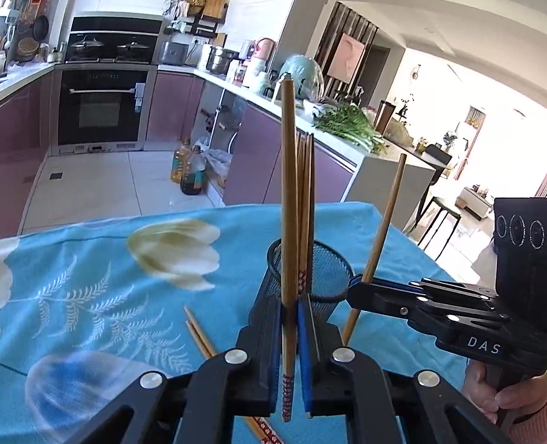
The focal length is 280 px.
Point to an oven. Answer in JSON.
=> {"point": [101, 108]}
